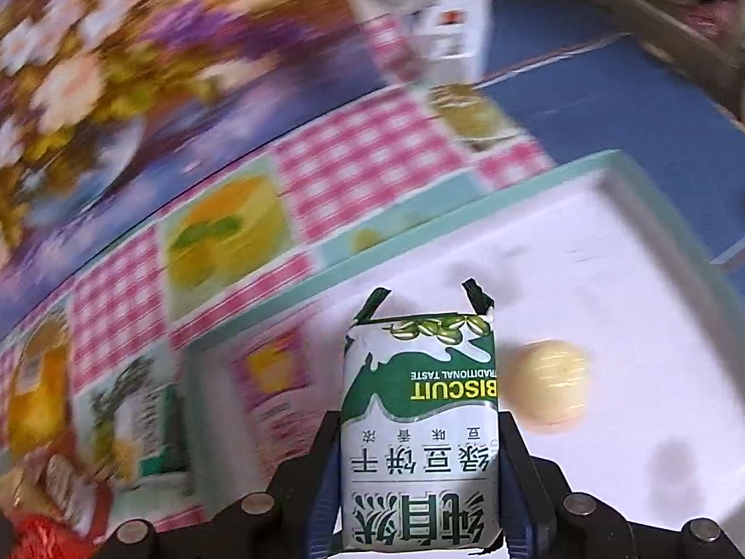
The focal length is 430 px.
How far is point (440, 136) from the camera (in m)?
0.298
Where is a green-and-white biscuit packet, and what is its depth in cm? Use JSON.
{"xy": [420, 432], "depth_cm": 10.1}
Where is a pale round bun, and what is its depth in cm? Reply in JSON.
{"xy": [547, 387], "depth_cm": 17.7}
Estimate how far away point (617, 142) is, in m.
0.266
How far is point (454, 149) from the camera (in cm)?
29.0
